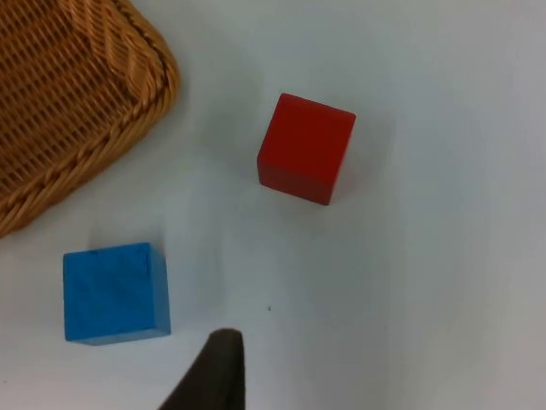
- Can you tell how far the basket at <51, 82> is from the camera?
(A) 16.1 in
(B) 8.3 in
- (A)
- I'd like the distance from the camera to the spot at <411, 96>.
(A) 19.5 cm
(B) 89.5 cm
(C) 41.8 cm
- (C)
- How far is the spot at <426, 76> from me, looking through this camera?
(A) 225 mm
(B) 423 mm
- (B)
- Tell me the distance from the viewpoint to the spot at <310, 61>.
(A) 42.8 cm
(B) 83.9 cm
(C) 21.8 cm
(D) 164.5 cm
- (A)
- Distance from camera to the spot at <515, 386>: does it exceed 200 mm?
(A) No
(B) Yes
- (B)
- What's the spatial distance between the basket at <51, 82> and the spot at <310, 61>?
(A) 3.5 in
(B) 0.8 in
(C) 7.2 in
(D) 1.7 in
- (C)
